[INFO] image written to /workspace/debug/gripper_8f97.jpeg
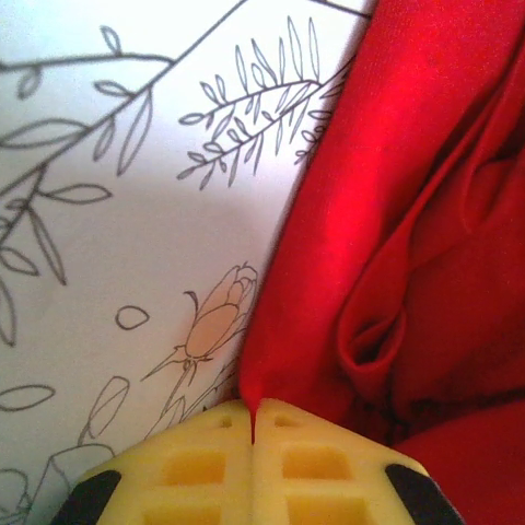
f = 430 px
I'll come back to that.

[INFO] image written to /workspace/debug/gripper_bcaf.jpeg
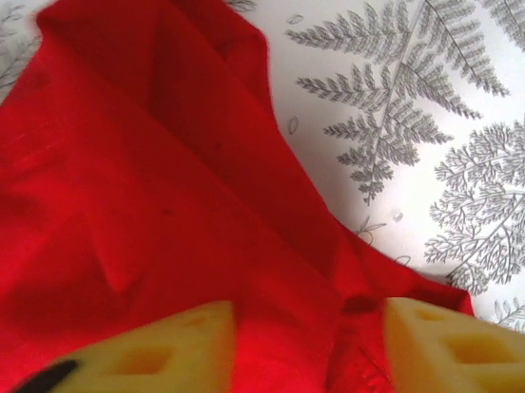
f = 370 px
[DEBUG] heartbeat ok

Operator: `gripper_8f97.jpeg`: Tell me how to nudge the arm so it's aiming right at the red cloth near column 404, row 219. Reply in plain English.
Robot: Aiming the tool tip at the red cloth near column 404, row 219 without moving forward requires 3.4cm right and 3.9cm up.
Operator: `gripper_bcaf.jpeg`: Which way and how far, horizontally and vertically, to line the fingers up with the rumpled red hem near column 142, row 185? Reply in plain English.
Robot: Centering the claw on the rumpled red hem near column 142, row 185 means moving it 4.7cm left and 2.5cm up.
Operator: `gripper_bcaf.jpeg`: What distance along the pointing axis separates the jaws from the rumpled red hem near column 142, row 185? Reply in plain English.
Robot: For the fingertips to be even with the rumpled red hem near column 142, row 185, the arm must advance 2.4cm.
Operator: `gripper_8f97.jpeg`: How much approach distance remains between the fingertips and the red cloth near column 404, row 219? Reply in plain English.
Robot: The axial distance from the jaws to the red cloth near column 404, row 219 is 2.0cm.
